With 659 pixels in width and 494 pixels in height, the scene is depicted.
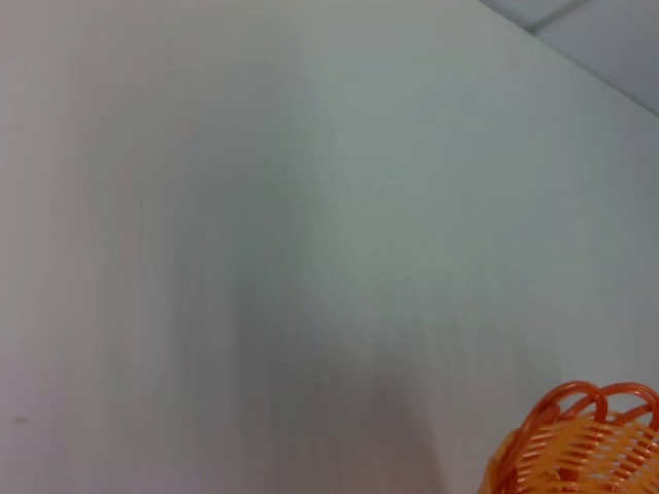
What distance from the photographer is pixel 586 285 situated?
0.418 meters

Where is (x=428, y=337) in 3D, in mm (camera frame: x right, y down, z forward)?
(49, 41, 292)

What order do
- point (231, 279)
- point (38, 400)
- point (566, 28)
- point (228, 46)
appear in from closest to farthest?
1. point (38, 400)
2. point (231, 279)
3. point (228, 46)
4. point (566, 28)

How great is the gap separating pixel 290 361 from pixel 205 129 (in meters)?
0.094

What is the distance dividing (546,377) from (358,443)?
0.500 feet

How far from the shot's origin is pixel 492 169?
37.6 cm

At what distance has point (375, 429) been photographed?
0.253 meters

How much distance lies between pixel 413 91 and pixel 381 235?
3.85 inches

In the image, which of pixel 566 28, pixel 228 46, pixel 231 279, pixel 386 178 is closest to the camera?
pixel 231 279

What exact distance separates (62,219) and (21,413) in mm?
58

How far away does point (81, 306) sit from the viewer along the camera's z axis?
188 mm

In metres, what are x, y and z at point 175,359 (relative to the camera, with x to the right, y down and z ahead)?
(-0.047, 0.035, 0.203)

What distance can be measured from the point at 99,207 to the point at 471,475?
0.198 m

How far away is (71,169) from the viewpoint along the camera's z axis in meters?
0.199

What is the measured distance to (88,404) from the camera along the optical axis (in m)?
0.182

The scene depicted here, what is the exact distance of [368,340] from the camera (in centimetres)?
26.5

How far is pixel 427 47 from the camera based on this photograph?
365mm

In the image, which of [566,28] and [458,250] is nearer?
[458,250]

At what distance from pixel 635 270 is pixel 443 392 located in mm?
272

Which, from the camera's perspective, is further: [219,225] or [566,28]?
[566,28]

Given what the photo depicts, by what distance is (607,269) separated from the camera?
0.447 meters

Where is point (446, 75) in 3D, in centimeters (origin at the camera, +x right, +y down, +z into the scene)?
(7.3, -10.2, 37.0)

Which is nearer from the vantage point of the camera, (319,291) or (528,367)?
(319,291)
